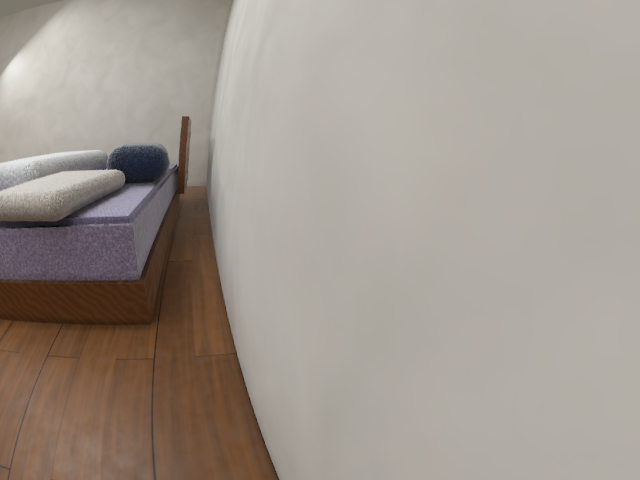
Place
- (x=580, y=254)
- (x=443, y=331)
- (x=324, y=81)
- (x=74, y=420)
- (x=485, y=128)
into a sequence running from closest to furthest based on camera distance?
(x=580, y=254), (x=485, y=128), (x=443, y=331), (x=324, y=81), (x=74, y=420)

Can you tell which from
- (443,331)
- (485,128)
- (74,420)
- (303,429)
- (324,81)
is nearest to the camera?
(485,128)

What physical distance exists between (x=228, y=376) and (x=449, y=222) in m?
0.813

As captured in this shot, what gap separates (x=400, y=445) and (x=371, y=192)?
0.159m

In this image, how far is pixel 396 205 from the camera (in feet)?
0.466

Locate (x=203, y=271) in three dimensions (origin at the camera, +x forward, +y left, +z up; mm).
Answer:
(1318, 598, -162)

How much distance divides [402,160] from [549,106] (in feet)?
0.267

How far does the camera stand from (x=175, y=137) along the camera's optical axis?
3179 mm

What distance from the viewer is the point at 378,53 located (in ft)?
0.477

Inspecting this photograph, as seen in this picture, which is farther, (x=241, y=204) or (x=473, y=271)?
(x=241, y=204)

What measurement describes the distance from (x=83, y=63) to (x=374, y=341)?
453.2 cm

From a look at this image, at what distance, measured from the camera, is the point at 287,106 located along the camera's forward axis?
307 mm

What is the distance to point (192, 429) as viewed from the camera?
0.520 metres

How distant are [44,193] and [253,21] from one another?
846mm

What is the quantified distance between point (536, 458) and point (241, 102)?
0.834m

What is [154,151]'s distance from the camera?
121.8 centimetres

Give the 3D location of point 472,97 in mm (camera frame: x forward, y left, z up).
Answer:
(92, -64, 60)

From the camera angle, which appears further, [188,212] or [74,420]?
[188,212]

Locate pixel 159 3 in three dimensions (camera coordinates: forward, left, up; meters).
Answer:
(2.299, 2.202, 3.244)

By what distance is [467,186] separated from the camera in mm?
100

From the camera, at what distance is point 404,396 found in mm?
132

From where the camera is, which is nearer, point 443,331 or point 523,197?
point 523,197

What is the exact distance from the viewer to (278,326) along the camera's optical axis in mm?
352
